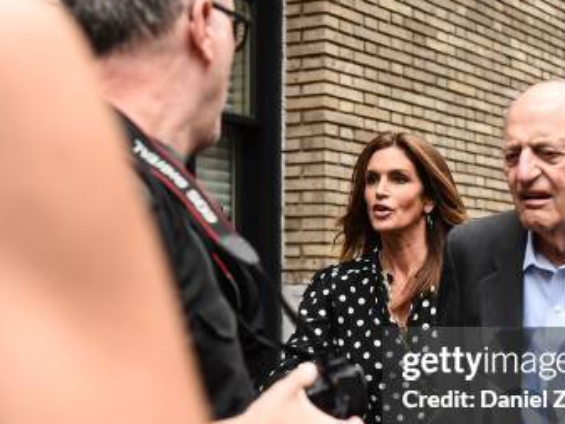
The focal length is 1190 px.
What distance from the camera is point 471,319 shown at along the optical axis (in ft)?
12.4

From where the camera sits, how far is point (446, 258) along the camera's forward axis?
3929 mm

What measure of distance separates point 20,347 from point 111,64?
1439 mm

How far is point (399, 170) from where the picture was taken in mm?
5239

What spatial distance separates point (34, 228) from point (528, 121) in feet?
10.6

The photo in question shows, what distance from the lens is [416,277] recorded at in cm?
496

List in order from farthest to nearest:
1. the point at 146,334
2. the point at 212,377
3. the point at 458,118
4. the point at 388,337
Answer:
the point at 458,118 → the point at 388,337 → the point at 212,377 → the point at 146,334

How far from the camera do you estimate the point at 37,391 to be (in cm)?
65

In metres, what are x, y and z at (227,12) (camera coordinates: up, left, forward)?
(0.35, 0.10, 2.08)

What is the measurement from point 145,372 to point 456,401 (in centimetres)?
327

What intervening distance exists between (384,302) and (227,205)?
2294 mm

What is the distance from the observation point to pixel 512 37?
9276 millimetres

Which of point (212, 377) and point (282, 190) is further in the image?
point (282, 190)

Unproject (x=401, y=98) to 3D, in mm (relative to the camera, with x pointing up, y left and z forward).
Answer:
(733, -767, 7698)

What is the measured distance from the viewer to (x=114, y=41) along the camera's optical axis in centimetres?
202

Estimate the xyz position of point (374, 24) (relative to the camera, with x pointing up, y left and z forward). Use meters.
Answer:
(1.16, -0.57, 7.43)

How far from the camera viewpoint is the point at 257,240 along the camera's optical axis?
276 inches

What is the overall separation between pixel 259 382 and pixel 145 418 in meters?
1.56

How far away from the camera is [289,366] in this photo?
3716 mm

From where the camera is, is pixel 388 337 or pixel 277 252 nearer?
pixel 388 337

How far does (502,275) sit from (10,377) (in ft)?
10.3

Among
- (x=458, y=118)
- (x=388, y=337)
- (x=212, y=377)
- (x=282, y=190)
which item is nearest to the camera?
(x=212, y=377)

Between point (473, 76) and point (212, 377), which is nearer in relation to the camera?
point (212, 377)
